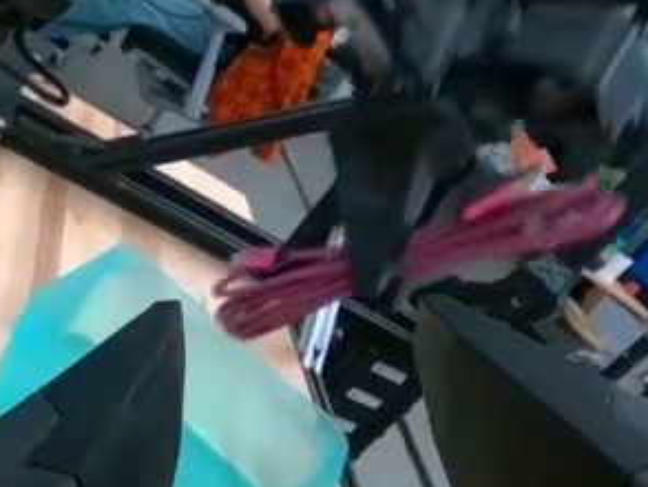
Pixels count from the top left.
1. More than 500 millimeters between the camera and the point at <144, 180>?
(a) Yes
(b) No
a
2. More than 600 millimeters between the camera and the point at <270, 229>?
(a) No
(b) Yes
b
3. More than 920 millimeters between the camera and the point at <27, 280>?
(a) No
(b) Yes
a
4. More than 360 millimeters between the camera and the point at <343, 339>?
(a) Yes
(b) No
a
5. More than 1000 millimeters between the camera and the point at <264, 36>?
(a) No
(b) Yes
b
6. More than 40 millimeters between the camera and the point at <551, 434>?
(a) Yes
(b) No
a
